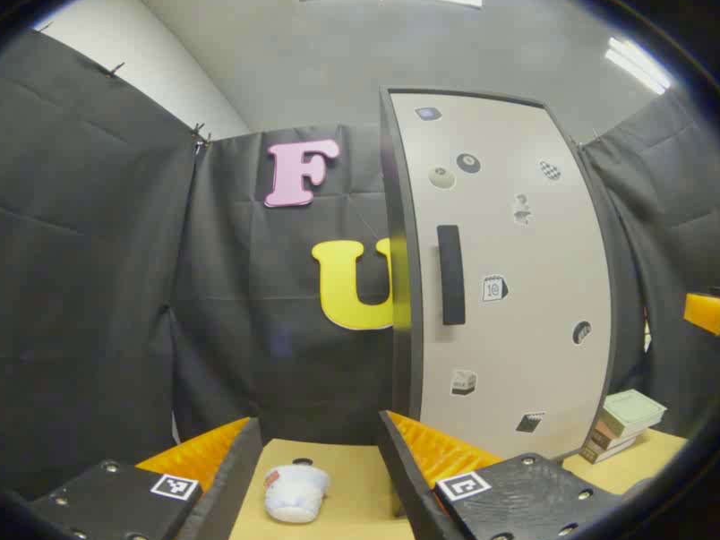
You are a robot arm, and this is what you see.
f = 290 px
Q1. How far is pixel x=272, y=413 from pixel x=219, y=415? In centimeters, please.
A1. Around 21.4 cm.

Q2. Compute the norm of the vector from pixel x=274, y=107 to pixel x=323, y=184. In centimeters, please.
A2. Around 188.8 cm.

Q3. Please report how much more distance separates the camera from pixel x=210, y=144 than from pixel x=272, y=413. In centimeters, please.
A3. Around 21.9 cm.

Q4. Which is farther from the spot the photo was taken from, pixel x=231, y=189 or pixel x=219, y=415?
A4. Pixel x=231, y=189.

